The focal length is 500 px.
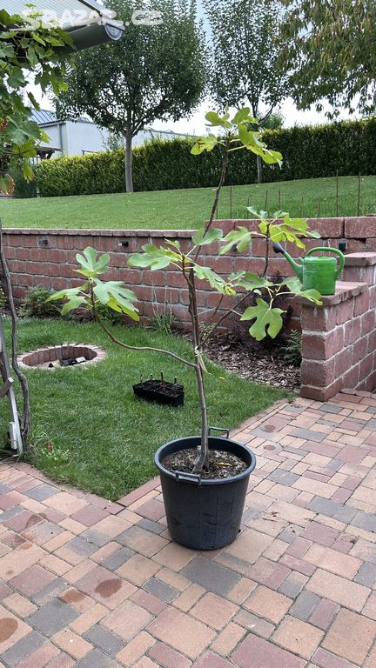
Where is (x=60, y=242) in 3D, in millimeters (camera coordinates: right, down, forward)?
(-1578, -1136, 6215)

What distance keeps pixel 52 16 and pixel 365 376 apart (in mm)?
3516

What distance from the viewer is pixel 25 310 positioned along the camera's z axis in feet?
20.4

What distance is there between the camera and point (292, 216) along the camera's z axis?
568cm

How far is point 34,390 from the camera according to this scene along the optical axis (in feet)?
12.0

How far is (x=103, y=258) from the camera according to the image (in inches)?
72.1

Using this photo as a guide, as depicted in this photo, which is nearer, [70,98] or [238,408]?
[238,408]

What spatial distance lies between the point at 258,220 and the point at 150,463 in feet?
9.38

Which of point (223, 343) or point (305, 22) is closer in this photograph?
point (223, 343)

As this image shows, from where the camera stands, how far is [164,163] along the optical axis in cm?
1426

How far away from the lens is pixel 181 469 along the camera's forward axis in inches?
84.6

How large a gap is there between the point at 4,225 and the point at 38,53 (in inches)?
263

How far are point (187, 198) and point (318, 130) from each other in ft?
14.2

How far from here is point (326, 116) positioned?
1021cm

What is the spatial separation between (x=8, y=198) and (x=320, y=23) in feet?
41.1

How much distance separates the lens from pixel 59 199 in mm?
13438

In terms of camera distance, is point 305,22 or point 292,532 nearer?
point 292,532

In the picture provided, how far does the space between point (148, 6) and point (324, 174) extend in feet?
24.4

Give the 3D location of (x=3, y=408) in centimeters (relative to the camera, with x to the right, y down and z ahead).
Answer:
(-124, 50, 339)

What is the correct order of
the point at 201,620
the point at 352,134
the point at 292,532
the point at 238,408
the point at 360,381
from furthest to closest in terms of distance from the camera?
1. the point at 352,134
2. the point at 360,381
3. the point at 238,408
4. the point at 292,532
5. the point at 201,620

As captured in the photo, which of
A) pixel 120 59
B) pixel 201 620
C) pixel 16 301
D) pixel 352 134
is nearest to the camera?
pixel 201 620

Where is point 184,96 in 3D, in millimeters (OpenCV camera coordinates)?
(-114, -6910, 14578)

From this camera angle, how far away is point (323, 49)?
7.13 m
